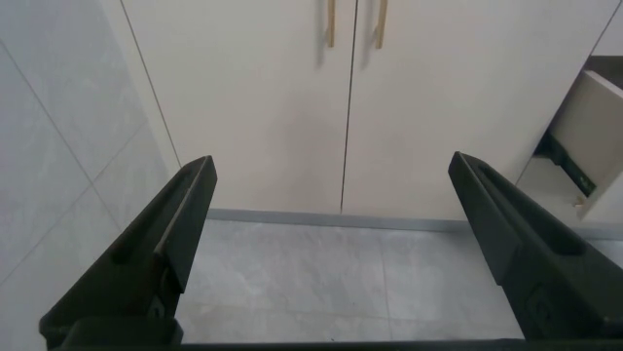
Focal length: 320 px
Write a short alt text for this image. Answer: Robot gripper facing white cupboard doors
Looking at this photo, what's the depth of the closed cabinet doors at (x=350, y=97) (cm)? Answer: roughly 65.9 cm
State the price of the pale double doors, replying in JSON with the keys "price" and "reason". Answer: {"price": null, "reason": "The price can't be told from a photo."}
How much more distant from the viewpoint is the point at (x=522, y=175) than the point at (x=555, y=93) (cm)? Answer: roughly 13.9 cm
Looking at this photo, what's the depth of the point at (x=450, y=333) (cm)? Answer: roughly 74.7 cm
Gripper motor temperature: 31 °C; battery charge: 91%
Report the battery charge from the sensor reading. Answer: 91%
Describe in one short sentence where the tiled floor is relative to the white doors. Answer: The tiled floor is below and in front of the white doors.
